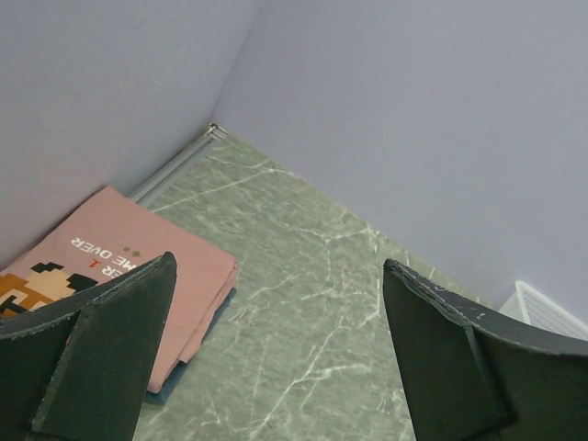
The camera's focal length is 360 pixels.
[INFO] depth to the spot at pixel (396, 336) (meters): 0.132
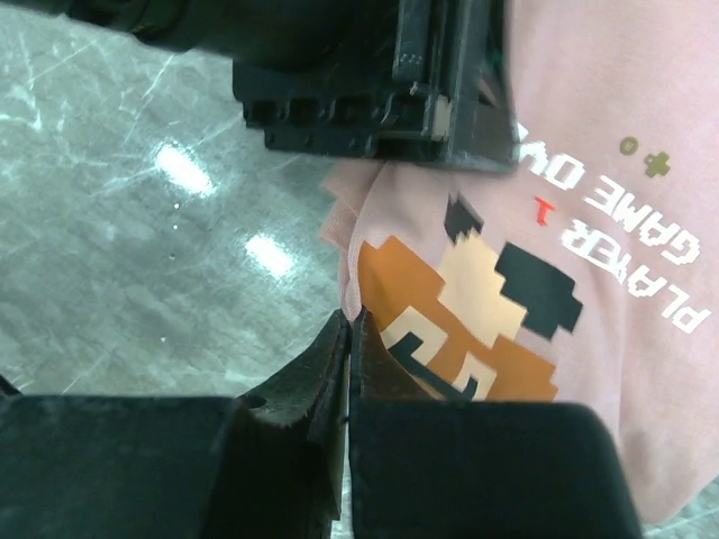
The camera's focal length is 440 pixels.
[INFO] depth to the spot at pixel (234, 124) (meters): 0.216
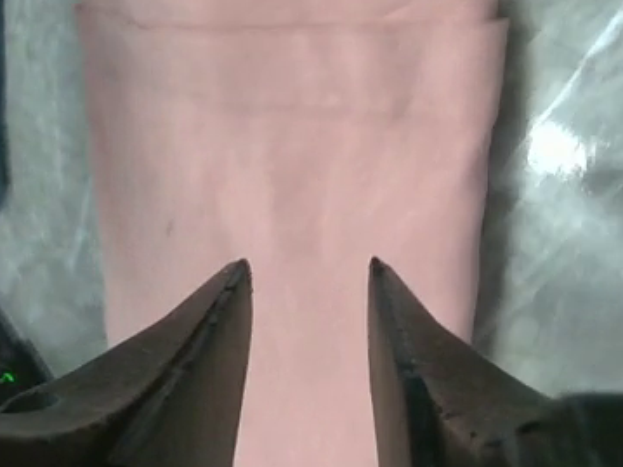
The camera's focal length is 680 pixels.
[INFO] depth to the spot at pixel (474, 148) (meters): 0.175
